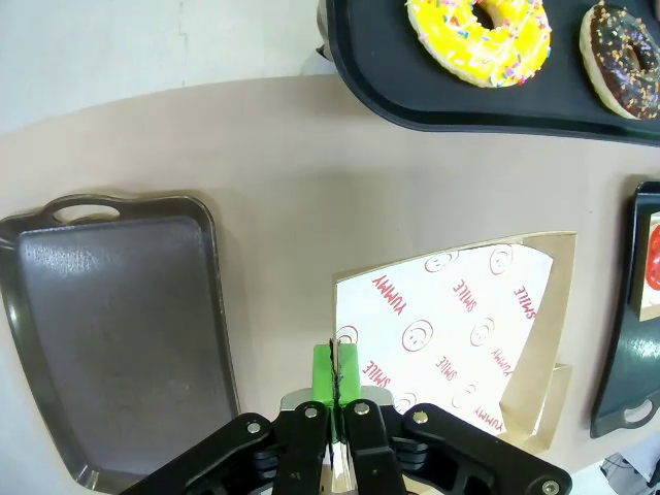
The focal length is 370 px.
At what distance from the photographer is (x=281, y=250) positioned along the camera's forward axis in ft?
1.155

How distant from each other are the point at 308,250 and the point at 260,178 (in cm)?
8.1

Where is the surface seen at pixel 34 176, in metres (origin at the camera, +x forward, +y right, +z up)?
(0.317, -0.328, 0.084)

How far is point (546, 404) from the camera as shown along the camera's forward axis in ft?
1.367

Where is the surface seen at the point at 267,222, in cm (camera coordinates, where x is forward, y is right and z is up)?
(34.6, -5.8, 2.9)

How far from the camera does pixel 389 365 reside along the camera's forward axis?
0.566 ft

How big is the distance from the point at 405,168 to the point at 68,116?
14.05 inches

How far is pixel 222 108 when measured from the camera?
12.68 inches

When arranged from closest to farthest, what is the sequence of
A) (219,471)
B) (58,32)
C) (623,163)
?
(219,471), (58,32), (623,163)

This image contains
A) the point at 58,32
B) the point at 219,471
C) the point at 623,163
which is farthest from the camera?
the point at 623,163

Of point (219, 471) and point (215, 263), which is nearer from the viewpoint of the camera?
point (219, 471)

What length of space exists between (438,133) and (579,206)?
19.6 centimetres

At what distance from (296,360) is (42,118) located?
0.390 m

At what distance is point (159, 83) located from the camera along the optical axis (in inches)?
12.30

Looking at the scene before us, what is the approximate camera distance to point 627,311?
15.49 inches

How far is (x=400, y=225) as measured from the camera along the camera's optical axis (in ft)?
1.164

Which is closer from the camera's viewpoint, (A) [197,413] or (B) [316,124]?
(B) [316,124]

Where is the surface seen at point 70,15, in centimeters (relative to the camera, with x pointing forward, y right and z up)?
(28.6, -29.3, 26.8)

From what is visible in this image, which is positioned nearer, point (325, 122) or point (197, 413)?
point (325, 122)

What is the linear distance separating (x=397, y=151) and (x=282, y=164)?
0.358 feet

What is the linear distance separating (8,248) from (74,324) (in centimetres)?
12.5

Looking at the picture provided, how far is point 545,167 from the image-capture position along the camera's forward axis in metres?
0.353

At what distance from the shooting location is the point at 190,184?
0.334 metres
